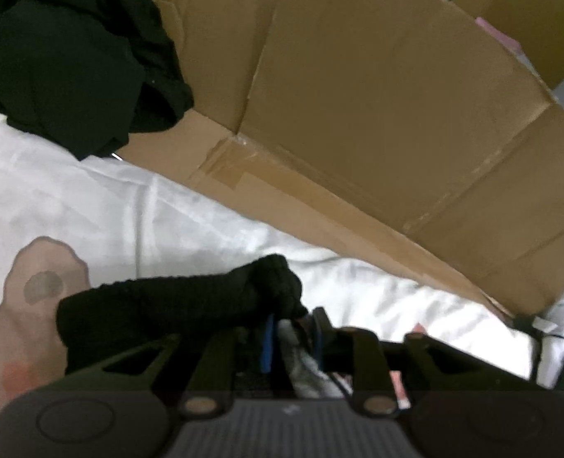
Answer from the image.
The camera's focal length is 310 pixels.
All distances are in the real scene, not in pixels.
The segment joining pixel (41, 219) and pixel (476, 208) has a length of 14.7 in.
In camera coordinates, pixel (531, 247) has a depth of 9.8 in.
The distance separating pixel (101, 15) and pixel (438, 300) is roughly 16.0 in.
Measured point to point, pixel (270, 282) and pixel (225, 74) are 8.7 in apart.
